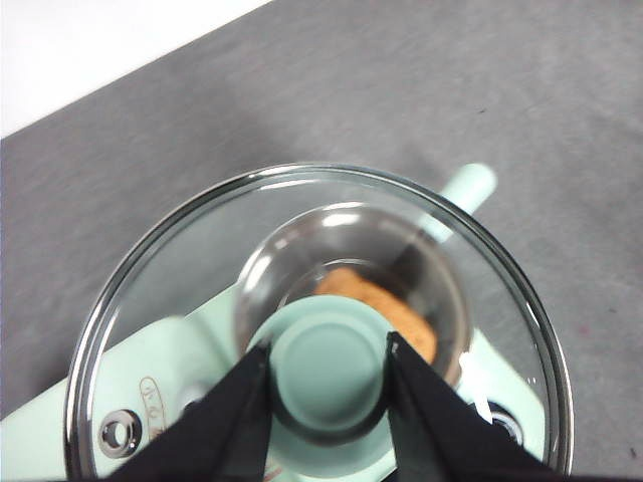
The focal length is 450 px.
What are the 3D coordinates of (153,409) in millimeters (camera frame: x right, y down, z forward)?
(-122, 117, 319)

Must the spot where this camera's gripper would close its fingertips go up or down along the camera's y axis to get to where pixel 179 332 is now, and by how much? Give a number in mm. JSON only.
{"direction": "down", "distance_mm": 39}

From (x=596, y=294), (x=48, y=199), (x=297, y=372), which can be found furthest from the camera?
(x=48, y=199)

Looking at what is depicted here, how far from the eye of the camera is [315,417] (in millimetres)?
102

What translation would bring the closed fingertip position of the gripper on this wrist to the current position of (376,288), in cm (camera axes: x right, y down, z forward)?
(1.8, -1.0, 6.2)

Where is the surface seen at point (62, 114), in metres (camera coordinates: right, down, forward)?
(-0.304, -0.145, 0.523)

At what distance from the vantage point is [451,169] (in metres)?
0.499

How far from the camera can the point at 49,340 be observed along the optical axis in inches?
16.73

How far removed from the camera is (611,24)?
0.580 meters

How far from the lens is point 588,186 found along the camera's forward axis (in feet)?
1.610

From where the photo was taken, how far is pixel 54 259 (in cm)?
45.6

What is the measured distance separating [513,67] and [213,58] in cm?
36.3

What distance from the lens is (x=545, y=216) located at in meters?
0.477

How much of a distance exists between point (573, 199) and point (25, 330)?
55.9cm

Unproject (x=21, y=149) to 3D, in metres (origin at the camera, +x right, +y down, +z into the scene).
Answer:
(-0.339, -0.102, 0.505)

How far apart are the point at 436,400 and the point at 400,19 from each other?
592 mm

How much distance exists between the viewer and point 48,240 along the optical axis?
463mm

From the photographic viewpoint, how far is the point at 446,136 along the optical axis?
0.516m

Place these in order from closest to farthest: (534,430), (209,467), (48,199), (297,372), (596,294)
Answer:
(209,467) < (297,372) < (534,430) < (596,294) < (48,199)

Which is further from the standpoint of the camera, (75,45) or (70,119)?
(70,119)

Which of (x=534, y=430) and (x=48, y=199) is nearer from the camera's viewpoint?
(x=534, y=430)

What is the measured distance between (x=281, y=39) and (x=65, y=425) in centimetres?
52.4

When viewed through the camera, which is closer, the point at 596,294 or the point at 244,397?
the point at 244,397

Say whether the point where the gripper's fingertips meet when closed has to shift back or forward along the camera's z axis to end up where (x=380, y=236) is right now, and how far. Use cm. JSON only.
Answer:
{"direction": "forward", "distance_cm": 6.0}

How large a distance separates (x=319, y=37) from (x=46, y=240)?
388mm

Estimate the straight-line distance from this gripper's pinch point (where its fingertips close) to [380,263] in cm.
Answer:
6.8

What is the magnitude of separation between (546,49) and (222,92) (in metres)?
0.397
